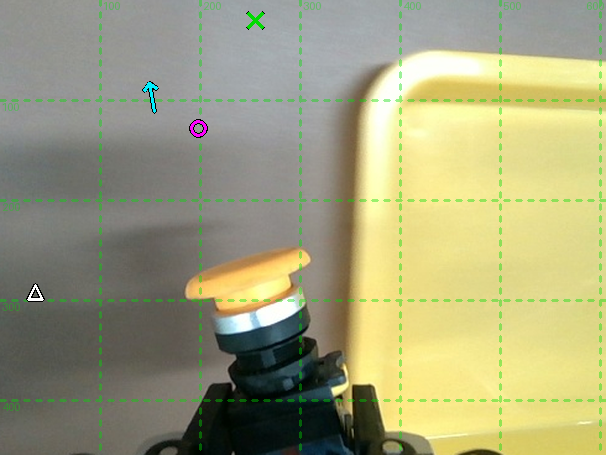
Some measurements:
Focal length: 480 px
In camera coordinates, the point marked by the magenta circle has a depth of 24.6cm.
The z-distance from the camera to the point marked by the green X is 23.7cm.
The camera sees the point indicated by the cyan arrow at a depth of 23.8cm.
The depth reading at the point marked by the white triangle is 25.2cm.
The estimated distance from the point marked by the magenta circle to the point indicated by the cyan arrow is 3.1cm.
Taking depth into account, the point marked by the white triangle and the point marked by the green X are 17.9cm apart.
